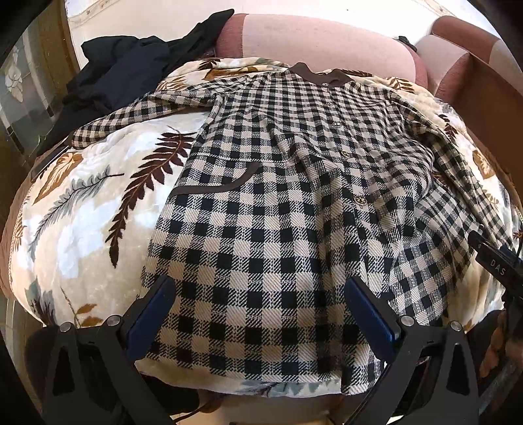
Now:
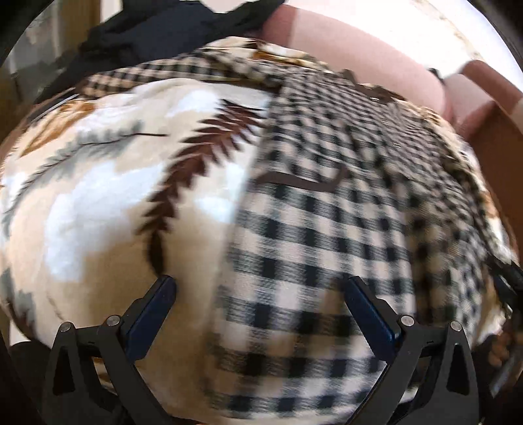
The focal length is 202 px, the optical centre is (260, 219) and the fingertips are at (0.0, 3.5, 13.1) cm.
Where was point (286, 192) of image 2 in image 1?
[189, 199]
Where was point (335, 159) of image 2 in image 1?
[247, 159]
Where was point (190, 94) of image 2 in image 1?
[138, 138]
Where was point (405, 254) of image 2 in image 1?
[305, 233]
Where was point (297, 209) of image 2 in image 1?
[196, 210]
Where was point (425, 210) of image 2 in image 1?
[334, 186]
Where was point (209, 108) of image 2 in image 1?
[150, 145]
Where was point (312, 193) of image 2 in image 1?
[213, 195]
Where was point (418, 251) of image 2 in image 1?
[324, 229]
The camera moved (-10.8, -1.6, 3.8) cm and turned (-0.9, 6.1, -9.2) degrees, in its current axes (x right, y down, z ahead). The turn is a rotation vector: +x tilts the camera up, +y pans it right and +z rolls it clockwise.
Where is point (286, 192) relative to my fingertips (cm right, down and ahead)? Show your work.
Same point in image 1: (189, 199)
Lens distortion: small
Without the rotation = (189, 199) rotated by (0.9, -6.1, 9.2) degrees = (168, 181)
Shift in x = 168 - 286 = -118 px
Pixels from centre = 168 - 260 = -92 px
Depth = (focal length * move right - pixels from centre * move ahead) / shift = (202 * (-10.8) - (-92) * 3.8) / (-118) = (-2181.6 - (-349.6)) / (-118) = -1832 / (-118) = 15.5 cm
Right of the camera = (x - centre x) * depth / focal length = (286 - 260) * 15.5 / 202 = 2.0 cm
Down from the camera = (y - centre y) * depth / focal length = (192 - 219) * 15.5 / 202 = -2.1 cm
Offset = (right, down, depth) - fingertips = (2.0, -2.1, 15.5) - (0.0, 3.5, 13.1) = (2.0, -5.6, 2.4) cm
Between the fingers? no
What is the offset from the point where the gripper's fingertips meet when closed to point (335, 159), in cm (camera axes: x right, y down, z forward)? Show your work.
Same point in image 1: (247, 159)
Lens distortion: small
Without the rotation = (247, 159) rotated by (0.9, -6.1, 9.2) degrees = (235, 152)
Shift in x = 235 - 335 = -100 px
Pixels from centre = 235 - 260 = -25 px
Depth = (focal length * move right - pixels from centre * move ahead) / shift = (202 * (-10.8) - (-25) * 3.8) / (-100) = (-2181.6 - (-95)) / (-100) = -2086.6 / (-100) = 20.9 cm
Right of the camera ≈ 8.4 cm
Down from the camera ≈ -6.7 cm
Offset = (right, down, depth) - fingertips = (8.4, -6.7, 20.9) - (0.0, 3.5, 13.1) = (8.4, -10.2, 7.8) cm
Between the fingers? no
